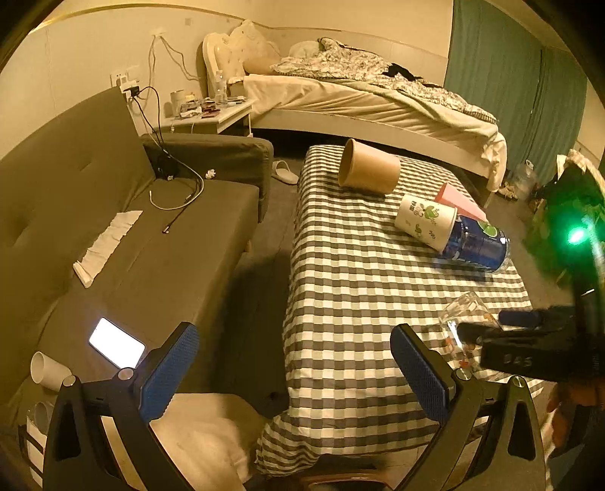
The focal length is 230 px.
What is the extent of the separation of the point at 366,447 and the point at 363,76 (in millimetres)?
1653

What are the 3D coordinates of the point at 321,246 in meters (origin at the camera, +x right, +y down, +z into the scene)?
(0.035, -0.016, 0.292)

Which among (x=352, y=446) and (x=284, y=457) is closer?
(x=352, y=446)

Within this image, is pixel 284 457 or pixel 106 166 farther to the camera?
pixel 106 166

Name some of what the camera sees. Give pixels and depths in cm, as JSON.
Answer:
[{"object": "sofa", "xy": [151, 242], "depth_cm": 56.5}, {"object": "lit phone", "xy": [116, 341], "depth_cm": 36.6}, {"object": "bed", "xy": [359, 101], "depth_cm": 110.7}]

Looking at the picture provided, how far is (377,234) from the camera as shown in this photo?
31.1 cm

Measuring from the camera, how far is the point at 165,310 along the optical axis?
44.8 cm

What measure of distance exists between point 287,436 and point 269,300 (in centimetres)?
65.4

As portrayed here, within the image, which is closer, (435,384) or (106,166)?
(435,384)

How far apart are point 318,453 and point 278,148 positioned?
1774mm

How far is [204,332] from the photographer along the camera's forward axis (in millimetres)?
481

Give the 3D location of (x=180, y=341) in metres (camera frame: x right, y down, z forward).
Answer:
(-0.051, 0.037, 0.091)

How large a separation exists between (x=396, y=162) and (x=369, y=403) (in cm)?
34.4

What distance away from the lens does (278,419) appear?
186mm

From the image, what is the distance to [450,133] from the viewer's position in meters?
1.06

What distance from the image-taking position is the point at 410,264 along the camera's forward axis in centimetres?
28.0

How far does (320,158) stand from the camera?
456 mm

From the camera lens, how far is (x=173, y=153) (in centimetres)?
74.1
